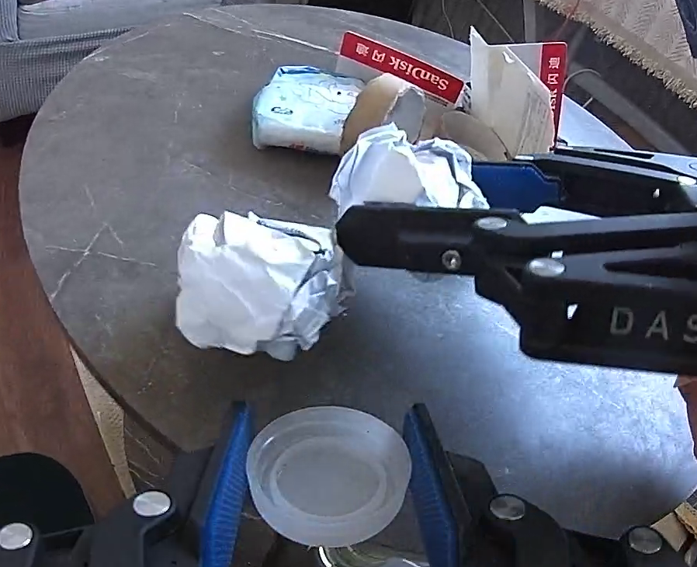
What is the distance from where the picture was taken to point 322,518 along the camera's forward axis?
105mm

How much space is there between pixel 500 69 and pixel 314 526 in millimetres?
234

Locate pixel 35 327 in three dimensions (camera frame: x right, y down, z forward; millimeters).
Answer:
(-510, 70, 655)

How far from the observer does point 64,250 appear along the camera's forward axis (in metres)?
0.16

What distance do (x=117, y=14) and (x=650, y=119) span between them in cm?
124.8

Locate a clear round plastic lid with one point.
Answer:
(328, 479)

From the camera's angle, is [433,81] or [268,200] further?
[433,81]

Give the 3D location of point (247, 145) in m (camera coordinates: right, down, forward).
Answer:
(-0.050, -0.068, 0.225)

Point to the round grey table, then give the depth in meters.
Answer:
(146,145), 0.207 meters

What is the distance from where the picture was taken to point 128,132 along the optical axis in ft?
0.69

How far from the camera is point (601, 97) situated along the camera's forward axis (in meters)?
1.05

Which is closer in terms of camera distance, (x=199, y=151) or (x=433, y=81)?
(x=199, y=151)

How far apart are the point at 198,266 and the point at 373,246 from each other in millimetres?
48

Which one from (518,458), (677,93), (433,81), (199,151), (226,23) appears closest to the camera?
(518,458)

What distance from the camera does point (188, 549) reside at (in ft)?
0.22

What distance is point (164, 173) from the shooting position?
197 millimetres

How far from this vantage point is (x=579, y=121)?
1.294ft

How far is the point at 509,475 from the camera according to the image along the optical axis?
0.469 ft

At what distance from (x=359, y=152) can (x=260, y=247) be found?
0.05 metres
